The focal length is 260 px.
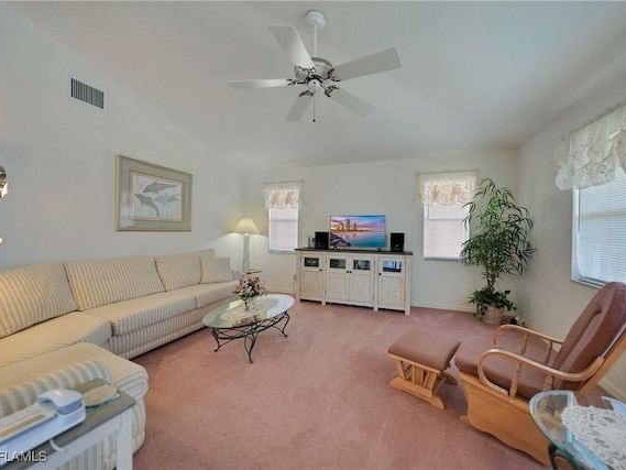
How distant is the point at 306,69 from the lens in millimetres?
1792

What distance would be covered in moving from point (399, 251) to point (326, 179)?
1.84 meters

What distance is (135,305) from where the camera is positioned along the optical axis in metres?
2.73

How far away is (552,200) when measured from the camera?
2790 millimetres

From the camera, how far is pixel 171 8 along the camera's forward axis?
2.13 meters

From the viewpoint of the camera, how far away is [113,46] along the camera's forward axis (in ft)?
8.67

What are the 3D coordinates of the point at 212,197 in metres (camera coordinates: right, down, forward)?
(-1.72, -0.65, 4.63)

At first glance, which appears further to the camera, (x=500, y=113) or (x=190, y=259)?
(x=190, y=259)

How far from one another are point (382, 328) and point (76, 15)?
14.4 ft

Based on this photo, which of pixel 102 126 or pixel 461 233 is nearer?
pixel 102 126

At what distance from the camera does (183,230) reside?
4059mm

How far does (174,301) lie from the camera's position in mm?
2901

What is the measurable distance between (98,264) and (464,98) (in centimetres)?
423

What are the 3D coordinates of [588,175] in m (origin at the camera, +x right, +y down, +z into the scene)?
(2.27, -0.49, 2.06)

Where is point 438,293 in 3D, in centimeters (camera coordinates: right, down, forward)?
(201, 93, 409)

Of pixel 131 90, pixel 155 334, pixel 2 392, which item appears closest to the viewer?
pixel 2 392

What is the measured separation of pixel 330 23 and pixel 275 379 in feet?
9.37

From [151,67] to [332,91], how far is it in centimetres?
215

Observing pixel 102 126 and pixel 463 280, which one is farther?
pixel 463 280

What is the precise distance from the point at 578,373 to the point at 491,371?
16.3 inches

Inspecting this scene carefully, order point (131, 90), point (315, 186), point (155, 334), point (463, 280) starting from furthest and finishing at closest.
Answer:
point (315, 186) → point (463, 280) → point (131, 90) → point (155, 334)

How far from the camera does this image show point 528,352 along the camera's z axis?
8.36ft

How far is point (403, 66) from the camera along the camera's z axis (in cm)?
230
